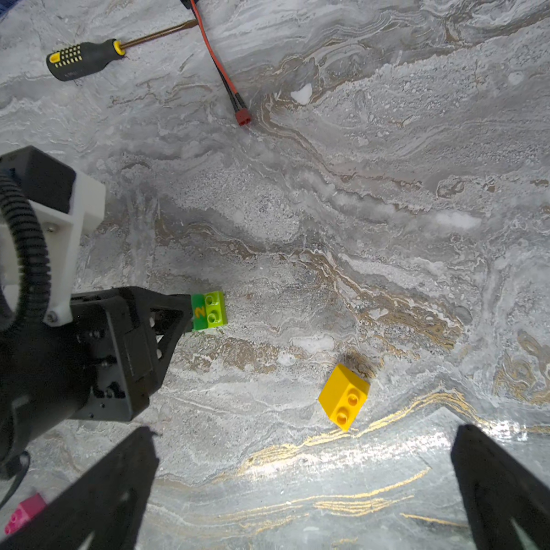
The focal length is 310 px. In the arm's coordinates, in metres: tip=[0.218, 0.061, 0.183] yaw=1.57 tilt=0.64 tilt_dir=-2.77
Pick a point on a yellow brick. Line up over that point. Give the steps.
Yellow brick: at (343, 395)
Spot straight below the gripper: (365, 359)
Offset right in the image ≈ -0.014 m
Offset up in the image ≈ -0.022 m
Image right, in the arm's axes = (cos(yaw), sin(yaw)) = (cos(1.57), sin(1.57)) = (0.001, 1.000)
Image up, in the arm's axes = (-sin(yaw), cos(yaw)) = (-1.000, 0.001)
Move = offset right · image right + offset up · image up = -0.014 · (0.001, 1.000) + (-0.022) · (-1.000, 0.001) = (0.022, -0.014) m
New position = tip + move = (0.218, 0.061) + (0.022, -0.014) = (0.240, 0.047) m
Distance to move = √(0.022² + (-0.014)²) = 0.026 m
Lined up to begin with (within 0.02 m)? 0.026 ≥ 0.02, so no
